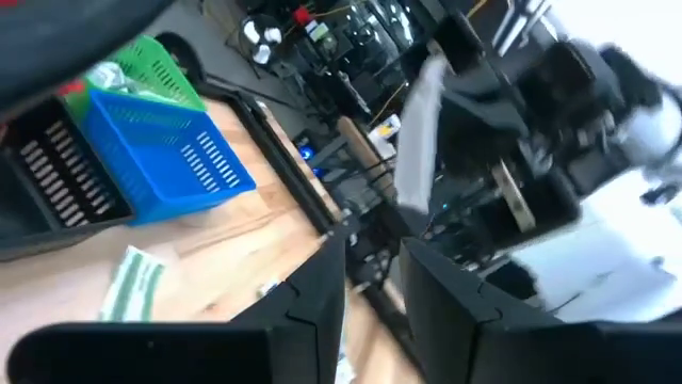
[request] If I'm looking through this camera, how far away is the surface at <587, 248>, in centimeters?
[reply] About 373.6 cm
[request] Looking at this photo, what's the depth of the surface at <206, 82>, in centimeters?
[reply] About 54.6 cm
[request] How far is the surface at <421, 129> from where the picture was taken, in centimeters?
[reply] About 18.9 cm
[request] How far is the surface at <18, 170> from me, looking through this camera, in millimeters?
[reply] About 242 mm
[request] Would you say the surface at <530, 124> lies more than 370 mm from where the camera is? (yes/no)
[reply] No
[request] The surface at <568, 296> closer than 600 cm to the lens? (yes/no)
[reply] Yes
